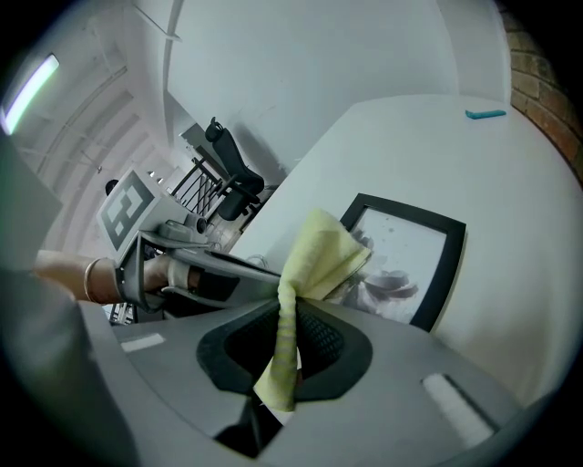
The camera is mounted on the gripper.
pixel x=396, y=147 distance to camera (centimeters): 16.8
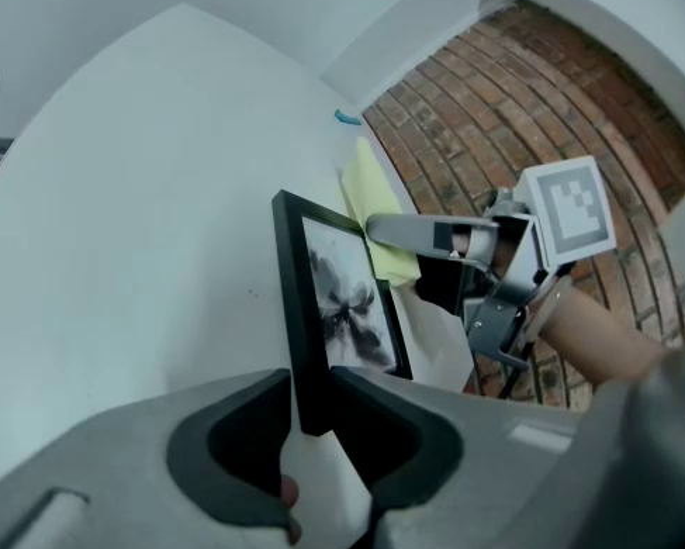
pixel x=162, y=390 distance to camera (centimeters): 5.8
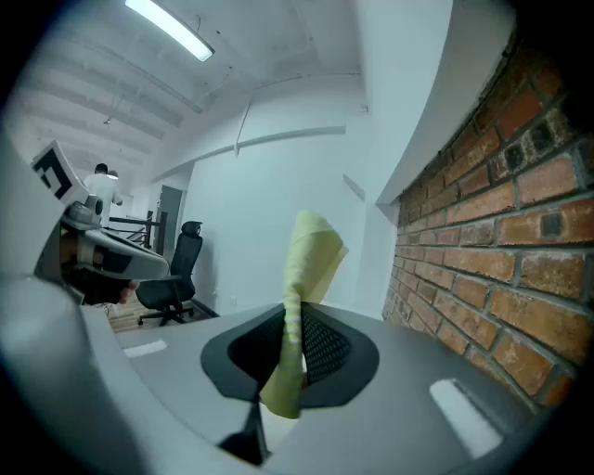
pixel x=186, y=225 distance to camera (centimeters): 133.5
